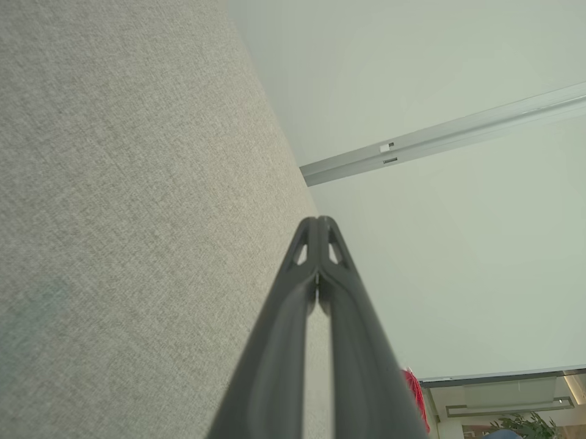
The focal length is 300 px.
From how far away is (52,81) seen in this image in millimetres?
136

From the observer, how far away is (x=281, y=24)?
22.74 inches

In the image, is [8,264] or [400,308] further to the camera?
[400,308]

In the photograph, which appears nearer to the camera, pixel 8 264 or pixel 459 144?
pixel 8 264

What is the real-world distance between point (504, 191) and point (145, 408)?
796 mm

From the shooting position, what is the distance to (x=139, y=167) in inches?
6.70

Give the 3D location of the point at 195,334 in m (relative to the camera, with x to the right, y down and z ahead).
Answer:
(-0.058, 0.069, 0.183)

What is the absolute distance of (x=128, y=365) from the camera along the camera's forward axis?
0.146 meters

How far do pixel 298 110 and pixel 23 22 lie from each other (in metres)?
0.596

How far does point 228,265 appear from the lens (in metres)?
0.224

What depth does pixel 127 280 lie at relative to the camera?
15.3cm

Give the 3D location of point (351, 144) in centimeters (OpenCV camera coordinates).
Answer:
(14.1, -18.0, 70.4)

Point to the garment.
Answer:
(417, 396)

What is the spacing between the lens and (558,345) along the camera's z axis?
909 millimetres

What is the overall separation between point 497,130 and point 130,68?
691mm

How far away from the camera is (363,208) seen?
0.806 meters

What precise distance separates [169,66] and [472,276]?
0.925 m
